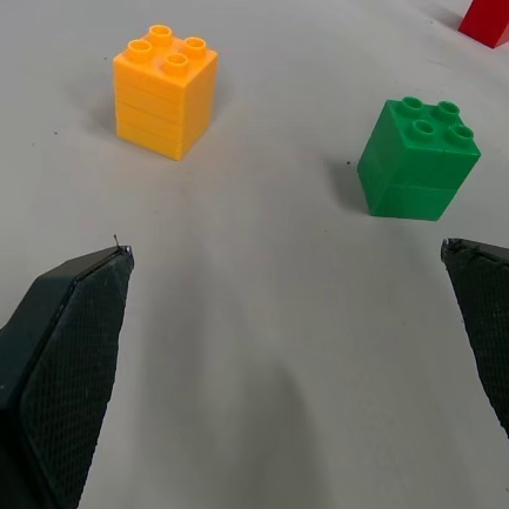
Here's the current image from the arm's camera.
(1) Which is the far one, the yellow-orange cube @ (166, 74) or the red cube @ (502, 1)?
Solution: red cube
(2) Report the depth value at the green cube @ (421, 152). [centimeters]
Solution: 16.8
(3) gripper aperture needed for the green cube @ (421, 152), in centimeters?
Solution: 4.1
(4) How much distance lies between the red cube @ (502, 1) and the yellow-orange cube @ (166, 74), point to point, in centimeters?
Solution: 26.6
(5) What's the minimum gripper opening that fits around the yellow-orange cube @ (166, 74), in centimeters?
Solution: 3.9
